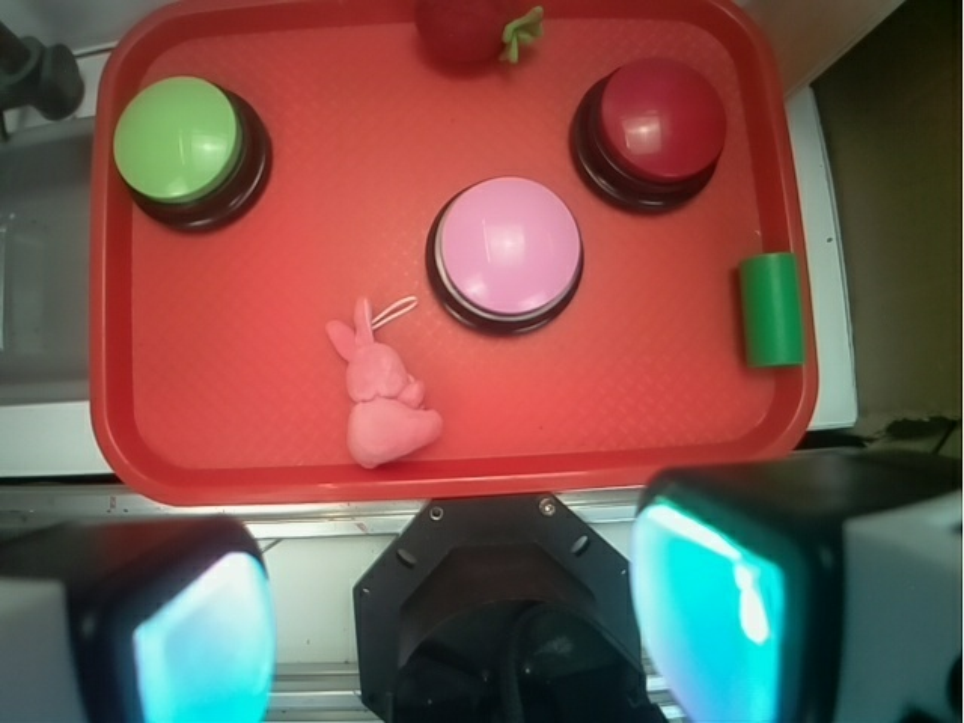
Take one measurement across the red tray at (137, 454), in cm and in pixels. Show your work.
Physical span ≈ 42.2 cm
Opposite edges: (91, 253), (805, 253)
Span in the image = 805 − 91 = 714 px
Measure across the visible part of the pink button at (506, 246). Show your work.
Physical span ≈ 8.2 cm
Opposite edges: (506, 176), (506, 330)
Span in the image = 330 − 176 = 154 px
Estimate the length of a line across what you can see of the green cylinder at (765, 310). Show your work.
Physical span ≈ 3.0 cm
Opposite edges: (743, 312), (800, 308)
Span in the image = √((800 − 743)² + (312 − 308)²) = 57 px
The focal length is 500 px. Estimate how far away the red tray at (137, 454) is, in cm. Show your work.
Distance = focal length × physical span / span in the image = 500 × 42.2 / 714 = 29.6 cm
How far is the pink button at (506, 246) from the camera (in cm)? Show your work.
Distance = focal length × physical span / span in the image = 500 × 8.2 / 154 = 26.6 cm
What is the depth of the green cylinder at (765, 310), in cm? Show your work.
Distance = focal length × physical span / span in the image = 500 × 3.0 / 57 = 26.3 cm
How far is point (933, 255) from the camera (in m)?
0.25
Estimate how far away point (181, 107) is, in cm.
26.6
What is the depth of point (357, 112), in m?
0.30
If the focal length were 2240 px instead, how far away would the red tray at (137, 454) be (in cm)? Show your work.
Distance = focal length × physical span / span in the image = 2240 × 42.2 / 714 = 132.4 cm
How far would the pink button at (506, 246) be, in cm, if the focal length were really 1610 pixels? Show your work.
Distance = focal length × physical span / span in the image = 1610 × 8.2 / 154 = 85.7 cm
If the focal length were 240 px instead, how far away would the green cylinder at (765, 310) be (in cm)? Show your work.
Distance = focal length × physical span / span in the image = 240 × 3.0 / 57 = 12.6 cm
